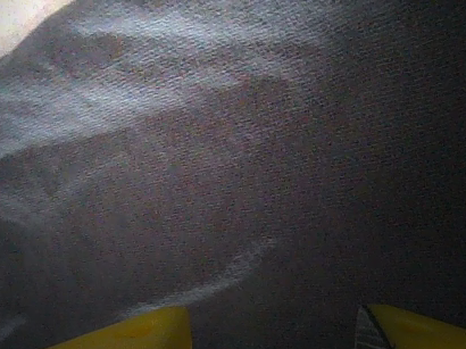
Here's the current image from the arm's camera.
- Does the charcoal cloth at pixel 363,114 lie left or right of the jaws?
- Right
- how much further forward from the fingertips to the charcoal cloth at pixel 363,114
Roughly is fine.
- 1 inch
